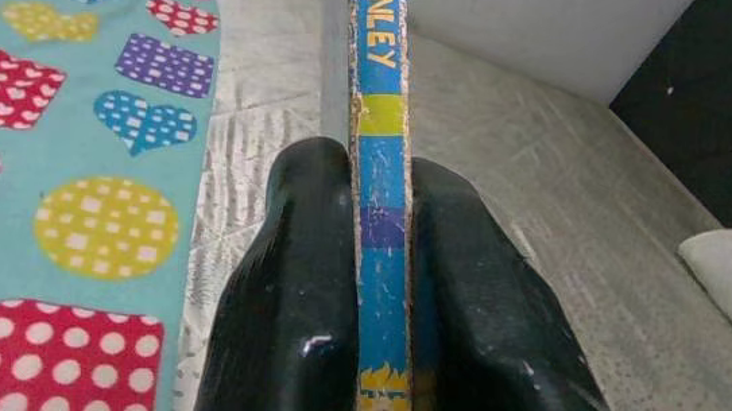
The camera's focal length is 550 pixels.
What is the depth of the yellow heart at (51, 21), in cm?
72.1
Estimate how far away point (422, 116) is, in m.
1.04
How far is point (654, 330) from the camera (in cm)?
78.8
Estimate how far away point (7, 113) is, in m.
0.59
